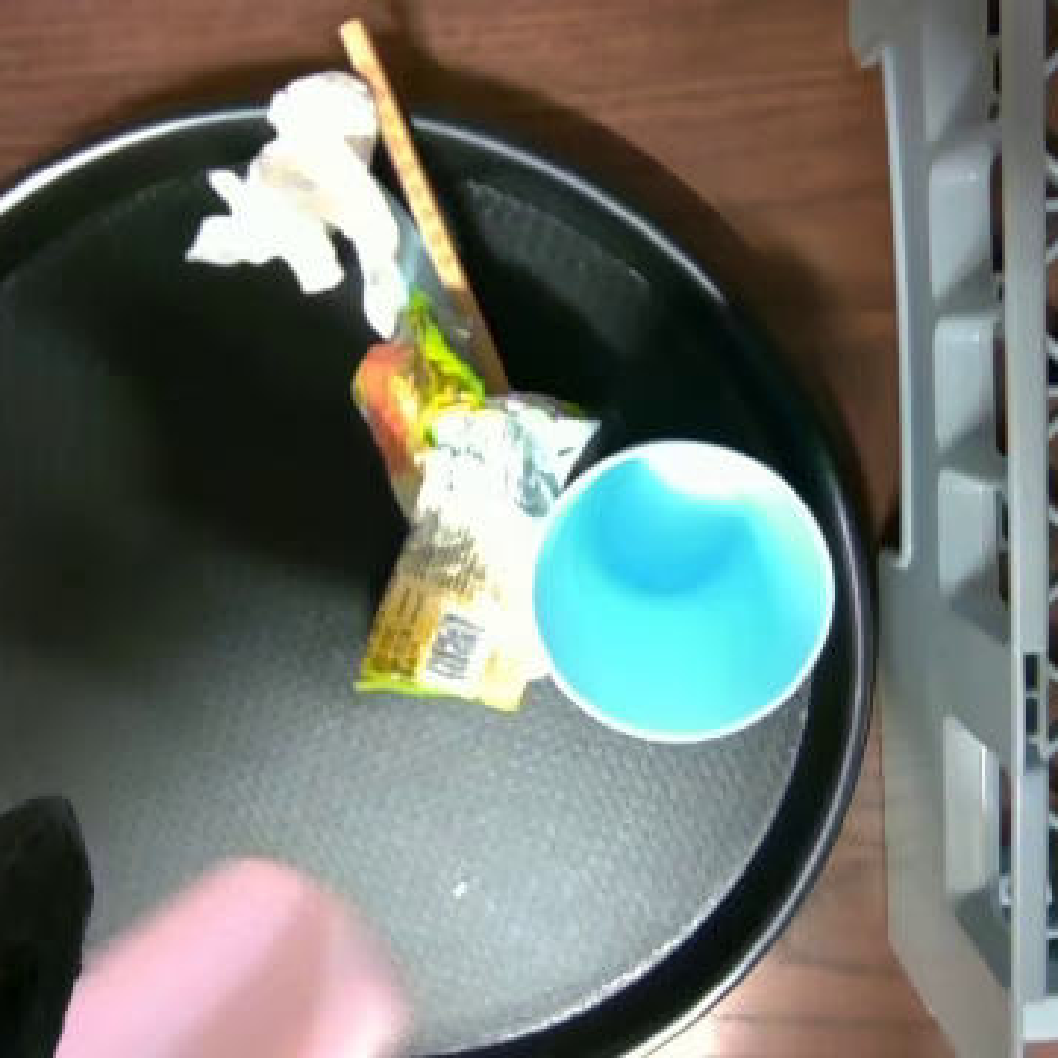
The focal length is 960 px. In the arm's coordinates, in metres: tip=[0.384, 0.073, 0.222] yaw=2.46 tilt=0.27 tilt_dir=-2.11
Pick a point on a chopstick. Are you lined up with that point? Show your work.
Chopstick: pixel (386, 127)
Going straight down, the gripper lands at: (598, 529)
Error right in the picture: about -0.062 m
Error up in the picture: about 0.117 m
Picture right, in the arm's axes = (cos(yaw), sin(yaw)) = (cos(2.46), sin(2.46)) = (-0.777, 0.630)
Picture up, in the arm's axes = (-sin(yaw), cos(yaw)) = (-0.630, -0.777)
Move = error right * picture right + error up * picture up = -0.062 * (-0.777, 0.630) + 0.117 * (-0.630, -0.777) = (-0.026, -0.130) m
New position = tip + move = (0.384, 0.073) + (-0.026, -0.130) = (0.358, -0.057) m
Length of the move = sqrt((-0.026)^2 + (-0.130)^2) = 0.133 m
Lined up (within 0.02 m)? 0.133 >= 0.02, so no
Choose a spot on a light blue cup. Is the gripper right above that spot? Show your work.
Light blue cup: pixel (680, 571)
Going straight down, the gripper lands at: (598, 529)
Error right in the picture: about 0.027 m
Error up in the picture: about -0.016 m
Picture right, in the arm's axes = (cos(yaw), sin(yaw)) = (cos(2.46), sin(2.46)) = (-0.777, 0.630)
Picture up, in the arm's axes = (-sin(yaw), cos(yaw)) = (-0.630, -0.777)
Move = error right * picture right + error up * picture up = 0.027 * (-0.777, 0.630) + (-0.016) * (-0.630, -0.777) = (-0.011, 0.029) m
New position = tip + move = (0.384, 0.073) + (-0.011, 0.029) = (0.373, 0.102) m
Length of the move = sqrt((-0.011)^2 + 0.029^2) = 0.031 m
Lined up (within 0.02 m)? 0.031 >= 0.02, so no
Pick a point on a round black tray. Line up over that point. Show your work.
Round black tray: pixel (104, 524)
Going straight down, the gripper lands at: (598, 529)
Error right in the picture: about -0.171 m
Error up in the picture: about -0.005 m
Picture right, in the arm's axes = (cos(yaw), sin(yaw)) = (cos(2.46), sin(2.46)) = (-0.777, 0.630)
Picture up, in the arm's axes = (-sin(yaw), cos(yaw)) = (-0.630, -0.777)
Move = error right * picture right + error up * picture up = -0.171 * (-0.777, 0.630) + (-0.005) * (-0.630, -0.777) = (0.136, -0.104) m
New position = tip + move = (0.384, 0.073) + (0.136, -0.104) = (0.520, -0.031) m
Length of the move = sqrt(0.136^2 + (-0.104)^2) = 0.171 m
Already lined up (within 0.02 m)? 0.171 >= 0.02, so no
